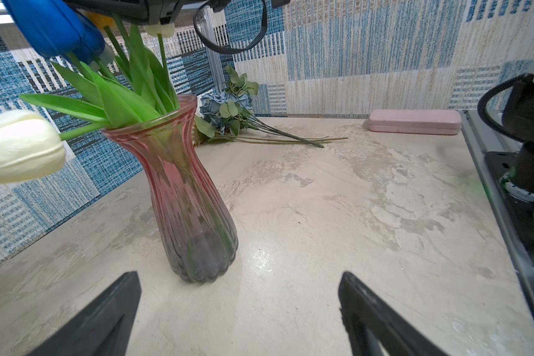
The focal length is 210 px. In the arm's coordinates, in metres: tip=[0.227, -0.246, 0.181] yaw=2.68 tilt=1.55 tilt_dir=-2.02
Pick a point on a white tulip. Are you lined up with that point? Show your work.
White tulip: pixel (10, 148)
Spot straight below the gripper: below the image
Gap right in the image: about -0.104 m
Gap up in the image: about 0.041 m
Image right, in the arm's axes = (cos(yaw), sin(yaw)) = (cos(2.68), sin(2.68)) = (-0.895, 0.445)
Image up, in the arm's axes = (-sin(yaw), cos(yaw)) = (-0.445, -0.895)
Move = gap right * image right + gap up * image up = -0.104 * (-0.895, 0.445) + 0.041 * (-0.445, -0.895) = (0.075, -0.083) m
New position = tip + move = (0.227, -0.246) + (0.075, -0.083) = (0.302, -0.329) m
Distance to move = sqrt(0.075^2 + (-0.083)^2) = 0.112 m
Lined up (within 0.02 m)? 0.112 >= 0.02, so no
